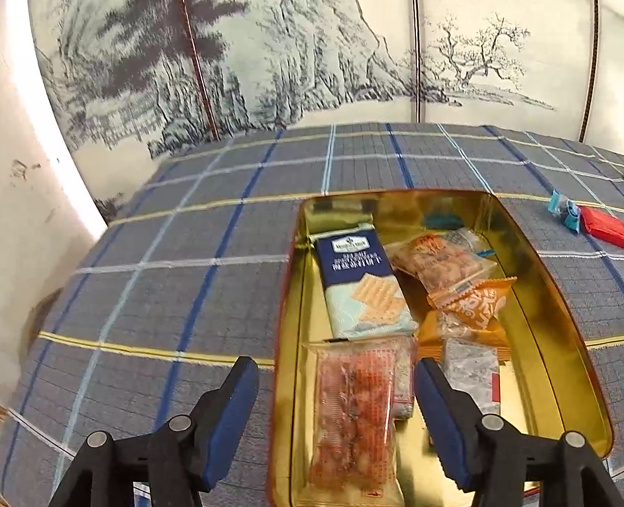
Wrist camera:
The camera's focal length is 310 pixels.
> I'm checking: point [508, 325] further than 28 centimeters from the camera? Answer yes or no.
no
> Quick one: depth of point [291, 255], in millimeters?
206
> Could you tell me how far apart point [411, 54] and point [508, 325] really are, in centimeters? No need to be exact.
63
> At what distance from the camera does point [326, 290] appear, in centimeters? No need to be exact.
22
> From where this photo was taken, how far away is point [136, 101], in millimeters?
614
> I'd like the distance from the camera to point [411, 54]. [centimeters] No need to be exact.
56
